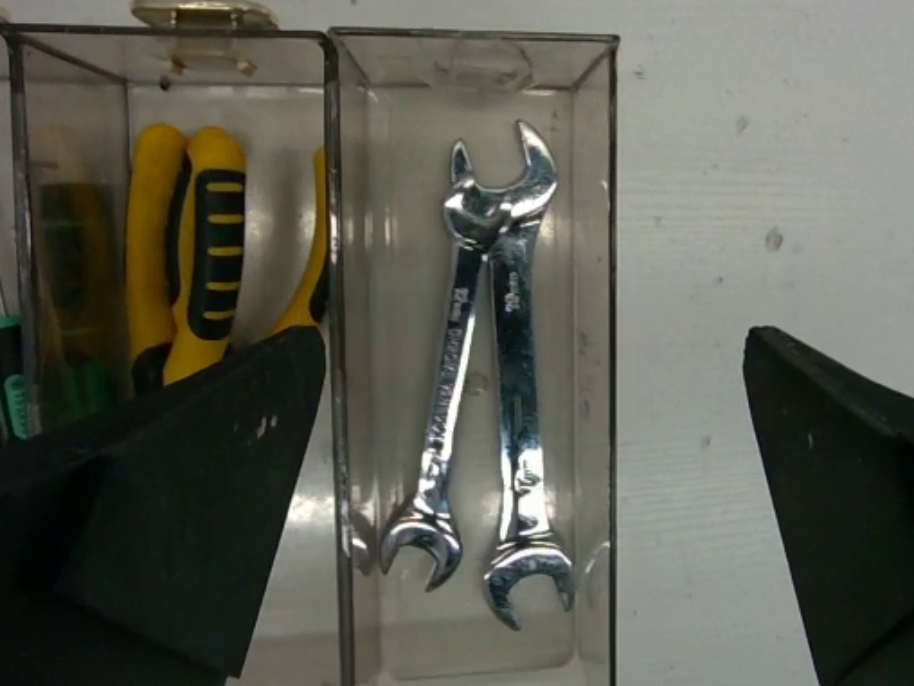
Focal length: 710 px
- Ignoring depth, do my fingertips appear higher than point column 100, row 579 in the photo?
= yes
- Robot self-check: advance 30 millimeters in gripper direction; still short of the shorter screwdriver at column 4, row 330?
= yes
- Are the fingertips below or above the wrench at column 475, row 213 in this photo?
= below
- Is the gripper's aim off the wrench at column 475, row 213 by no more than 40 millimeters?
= no
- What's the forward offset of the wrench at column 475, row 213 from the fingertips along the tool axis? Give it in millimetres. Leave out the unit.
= 91
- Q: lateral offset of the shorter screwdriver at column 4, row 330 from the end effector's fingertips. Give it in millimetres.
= left by 176
